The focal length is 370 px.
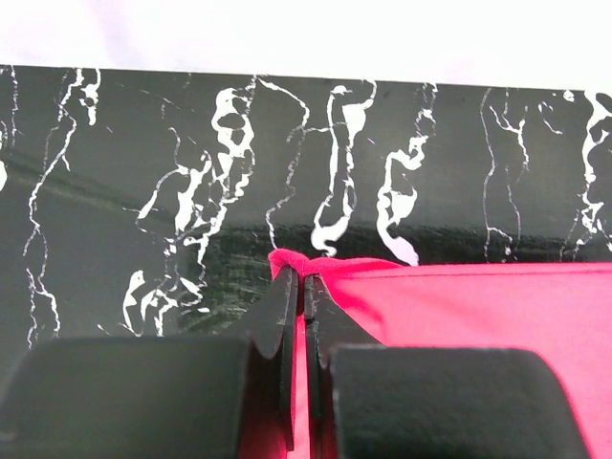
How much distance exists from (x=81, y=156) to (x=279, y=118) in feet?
0.414

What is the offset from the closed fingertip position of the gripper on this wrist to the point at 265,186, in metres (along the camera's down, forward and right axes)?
(-0.047, 0.079, -0.024)

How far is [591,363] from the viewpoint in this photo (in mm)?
223

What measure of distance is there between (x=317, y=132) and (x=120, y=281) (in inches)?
5.94

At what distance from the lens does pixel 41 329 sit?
22.1 cm

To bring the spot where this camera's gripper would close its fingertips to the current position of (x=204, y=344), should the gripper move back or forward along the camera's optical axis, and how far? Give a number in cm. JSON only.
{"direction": "back", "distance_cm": 11.5}

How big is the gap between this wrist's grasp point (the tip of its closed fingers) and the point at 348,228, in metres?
0.083

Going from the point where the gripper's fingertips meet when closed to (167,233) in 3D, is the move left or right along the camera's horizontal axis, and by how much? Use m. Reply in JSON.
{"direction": "left", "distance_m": 0.083}

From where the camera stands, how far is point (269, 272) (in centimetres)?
22.3

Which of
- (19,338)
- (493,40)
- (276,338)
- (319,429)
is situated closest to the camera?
(319,429)

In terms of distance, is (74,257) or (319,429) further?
(74,257)

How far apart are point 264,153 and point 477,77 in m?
0.139

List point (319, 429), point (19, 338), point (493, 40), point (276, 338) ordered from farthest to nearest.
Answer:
point (19, 338) > point (493, 40) > point (276, 338) > point (319, 429)

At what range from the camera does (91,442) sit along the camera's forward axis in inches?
1.13

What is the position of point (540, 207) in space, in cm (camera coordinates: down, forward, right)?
(-1.5, 22.5, 14.2)

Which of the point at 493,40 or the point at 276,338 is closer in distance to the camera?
the point at 276,338

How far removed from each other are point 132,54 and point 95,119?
47 mm

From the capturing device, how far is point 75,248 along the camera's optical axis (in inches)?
8.89

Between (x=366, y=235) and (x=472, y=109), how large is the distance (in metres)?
0.104

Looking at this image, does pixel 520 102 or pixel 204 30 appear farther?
pixel 520 102

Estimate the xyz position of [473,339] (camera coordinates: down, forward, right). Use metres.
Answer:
(0.064, 0.223, 0.100)

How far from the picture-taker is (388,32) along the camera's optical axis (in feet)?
0.620

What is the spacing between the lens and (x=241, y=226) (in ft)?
0.741

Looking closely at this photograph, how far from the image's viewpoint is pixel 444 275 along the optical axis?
22.2 cm

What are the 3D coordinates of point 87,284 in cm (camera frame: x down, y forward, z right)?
(3.1, 22.4, -13.3)

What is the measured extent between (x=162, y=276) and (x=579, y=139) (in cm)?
27.0

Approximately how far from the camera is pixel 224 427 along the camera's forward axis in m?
0.031
